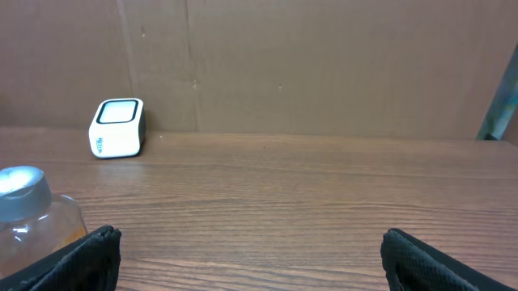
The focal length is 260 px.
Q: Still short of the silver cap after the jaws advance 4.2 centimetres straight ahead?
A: Yes.
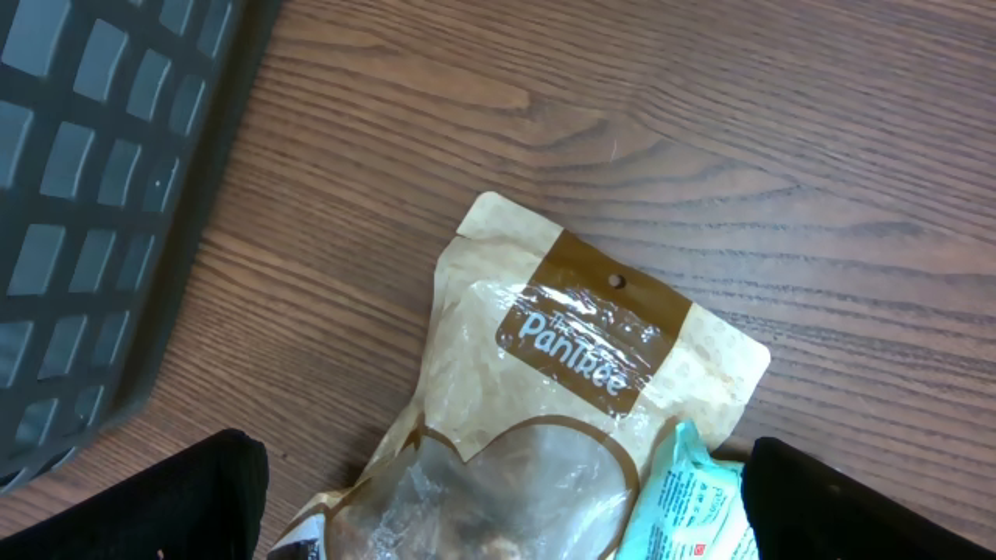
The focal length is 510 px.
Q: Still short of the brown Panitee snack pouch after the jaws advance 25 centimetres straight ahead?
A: No.
